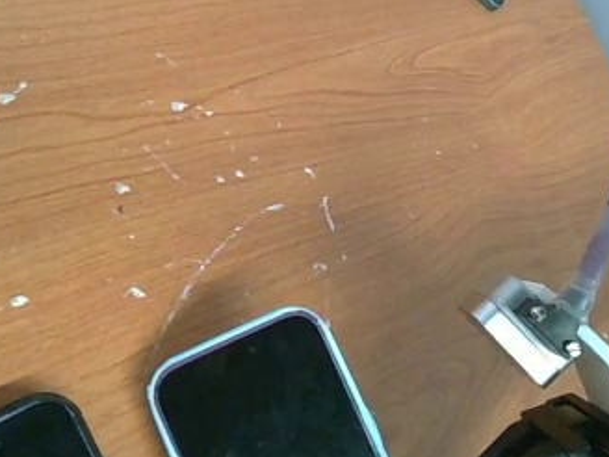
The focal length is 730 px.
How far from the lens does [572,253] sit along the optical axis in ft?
1.72

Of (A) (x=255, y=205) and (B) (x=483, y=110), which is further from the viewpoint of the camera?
(B) (x=483, y=110)

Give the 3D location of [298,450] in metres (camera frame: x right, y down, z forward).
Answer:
(-0.003, 0.087, 0.287)

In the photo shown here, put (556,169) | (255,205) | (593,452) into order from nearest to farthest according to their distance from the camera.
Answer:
(593,452) → (255,205) → (556,169)

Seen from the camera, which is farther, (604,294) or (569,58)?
(569,58)

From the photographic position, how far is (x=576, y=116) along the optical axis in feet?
1.96

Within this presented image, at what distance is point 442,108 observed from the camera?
18.98 inches

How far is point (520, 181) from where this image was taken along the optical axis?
0.51 metres

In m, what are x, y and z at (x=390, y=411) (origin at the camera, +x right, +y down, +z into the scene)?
(0.043, 0.091, 0.366)

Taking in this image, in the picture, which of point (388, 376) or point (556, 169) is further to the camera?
point (556, 169)

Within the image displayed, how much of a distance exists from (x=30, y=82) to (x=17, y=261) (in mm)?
79

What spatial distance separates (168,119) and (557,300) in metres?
0.19

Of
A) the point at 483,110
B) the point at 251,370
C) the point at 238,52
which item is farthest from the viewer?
the point at 483,110

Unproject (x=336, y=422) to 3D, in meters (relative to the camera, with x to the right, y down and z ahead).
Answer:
(0.013, 0.077, 0.290)

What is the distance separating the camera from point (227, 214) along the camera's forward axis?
344mm

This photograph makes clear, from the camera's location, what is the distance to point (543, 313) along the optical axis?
10.52 inches

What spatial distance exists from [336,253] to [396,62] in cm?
15.5

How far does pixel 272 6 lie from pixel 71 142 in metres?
0.16

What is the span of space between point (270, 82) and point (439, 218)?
13.4 centimetres

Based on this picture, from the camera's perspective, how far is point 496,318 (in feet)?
0.91

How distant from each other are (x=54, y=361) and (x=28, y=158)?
0.269ft

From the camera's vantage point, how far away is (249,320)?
0.33 m

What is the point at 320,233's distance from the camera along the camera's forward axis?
37.6cm
